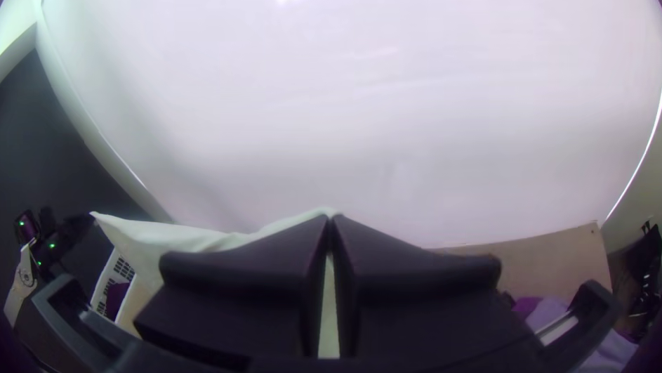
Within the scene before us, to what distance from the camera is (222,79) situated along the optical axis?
0.36 m

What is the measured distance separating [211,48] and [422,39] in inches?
12.92

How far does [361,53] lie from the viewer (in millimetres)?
283

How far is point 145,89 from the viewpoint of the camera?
16.46 inches

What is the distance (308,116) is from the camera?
38.6 cm

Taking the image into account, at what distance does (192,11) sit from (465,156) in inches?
20.52

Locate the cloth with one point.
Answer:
(156, 238)

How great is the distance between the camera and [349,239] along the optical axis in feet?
0.21

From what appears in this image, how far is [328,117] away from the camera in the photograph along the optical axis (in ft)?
1.24

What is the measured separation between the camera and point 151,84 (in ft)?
1.32

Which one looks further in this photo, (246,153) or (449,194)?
(246,153)

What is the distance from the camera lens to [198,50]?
0.32 metres

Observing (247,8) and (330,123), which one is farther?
(330,123)

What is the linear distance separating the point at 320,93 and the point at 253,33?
0.460 ft

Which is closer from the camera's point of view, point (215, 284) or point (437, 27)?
point (215, 284)

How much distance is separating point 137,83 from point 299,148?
17.78 inches

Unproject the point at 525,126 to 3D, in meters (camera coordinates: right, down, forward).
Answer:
(0.314, -0.084, 0.286)

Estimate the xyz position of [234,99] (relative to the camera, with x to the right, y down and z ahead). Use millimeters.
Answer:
(-177, -154, 391)
